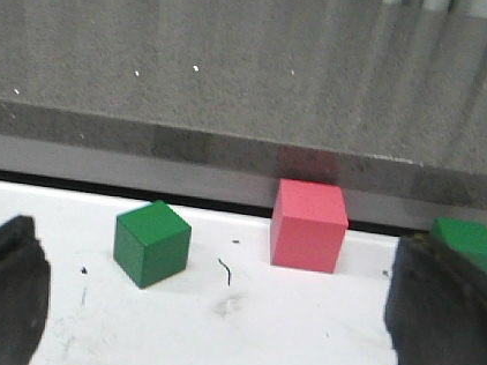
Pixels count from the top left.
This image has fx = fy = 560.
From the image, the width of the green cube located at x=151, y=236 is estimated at 3.0 inches.
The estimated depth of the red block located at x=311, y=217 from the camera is 19.9 inches.
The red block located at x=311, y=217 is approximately 2.6 inches in width.
